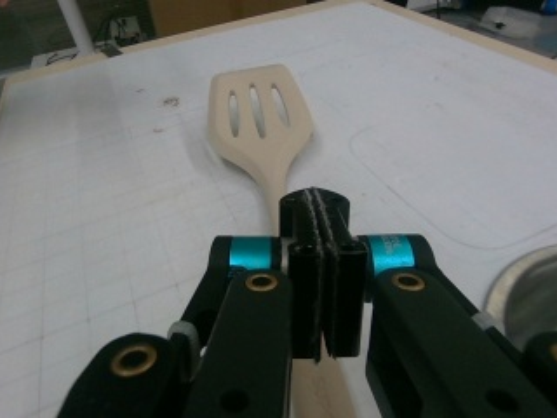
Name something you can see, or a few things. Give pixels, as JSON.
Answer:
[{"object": "spatula", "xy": [263, 117]}]

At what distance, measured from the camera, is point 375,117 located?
1.027 ft

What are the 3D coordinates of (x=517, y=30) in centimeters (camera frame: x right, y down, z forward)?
(132.0, -98.6, 209.9)

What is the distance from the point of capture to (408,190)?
244mm

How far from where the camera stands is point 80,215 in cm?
25.7

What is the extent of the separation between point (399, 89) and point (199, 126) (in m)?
0.18

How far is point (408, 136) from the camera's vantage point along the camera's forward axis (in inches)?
11.27

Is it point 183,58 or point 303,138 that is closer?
point 303,138

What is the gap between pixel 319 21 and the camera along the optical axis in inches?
20.41

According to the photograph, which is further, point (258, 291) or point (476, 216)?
point (476, 216)

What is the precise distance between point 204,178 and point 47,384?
0.509 feet

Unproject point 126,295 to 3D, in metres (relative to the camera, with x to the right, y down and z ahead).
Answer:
(-0.084, 0.047, 0.205)

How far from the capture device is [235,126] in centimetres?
29.7

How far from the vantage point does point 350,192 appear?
0.25m

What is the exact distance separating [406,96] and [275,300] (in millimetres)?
315

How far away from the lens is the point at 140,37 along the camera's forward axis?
6.424ft

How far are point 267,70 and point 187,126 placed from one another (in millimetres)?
88

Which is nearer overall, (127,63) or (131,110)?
(131,110)
